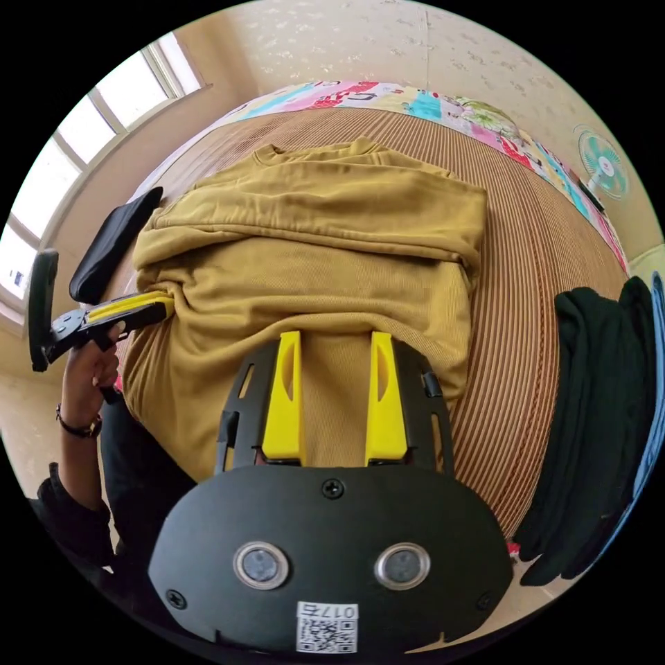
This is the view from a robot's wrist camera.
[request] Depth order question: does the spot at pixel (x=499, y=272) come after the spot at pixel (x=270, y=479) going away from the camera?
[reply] Yes
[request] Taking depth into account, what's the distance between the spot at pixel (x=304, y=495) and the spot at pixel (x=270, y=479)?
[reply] ~1.1 cm
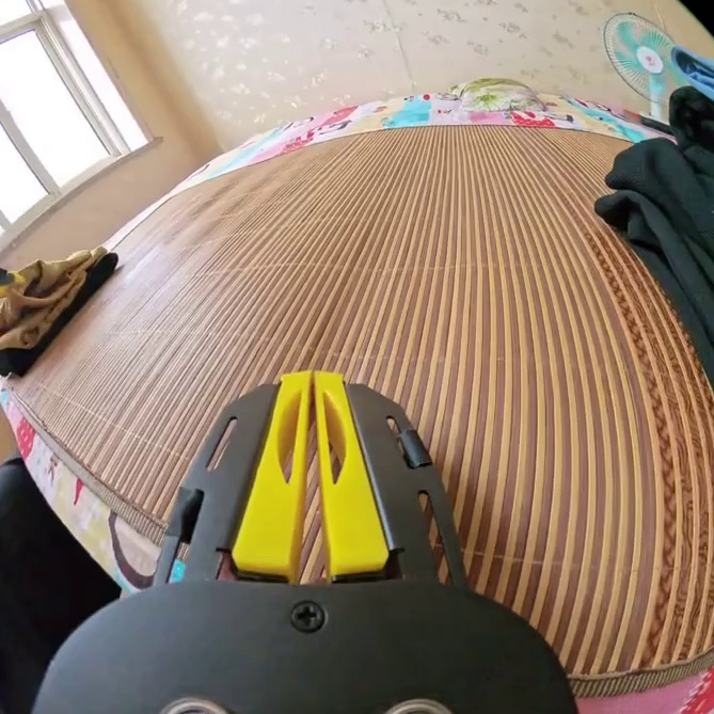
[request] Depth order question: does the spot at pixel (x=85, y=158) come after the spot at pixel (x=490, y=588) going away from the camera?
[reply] Yes
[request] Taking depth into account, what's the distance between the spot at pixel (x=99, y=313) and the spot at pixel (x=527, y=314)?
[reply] ~55.9 cm
